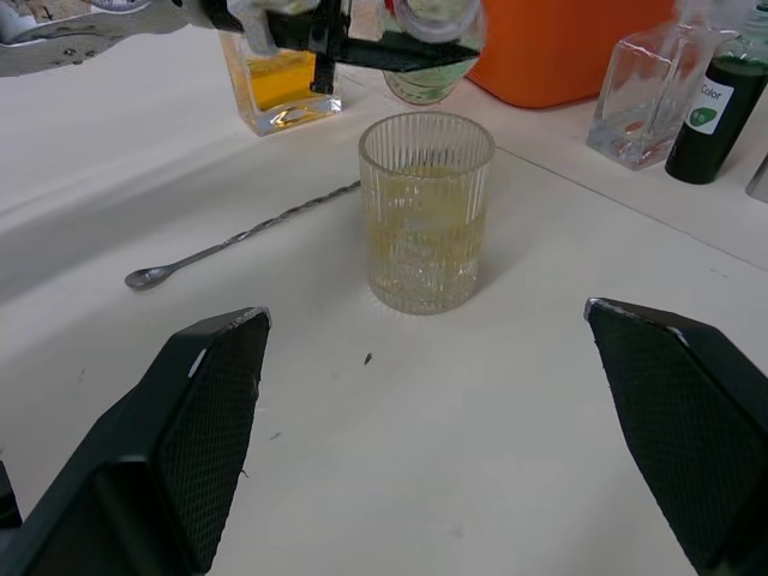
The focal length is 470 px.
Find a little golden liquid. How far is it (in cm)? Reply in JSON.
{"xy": [425, 222], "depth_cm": 23.6}
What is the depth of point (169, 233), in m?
0.335
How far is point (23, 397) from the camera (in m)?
0.240
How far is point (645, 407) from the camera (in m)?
0.082
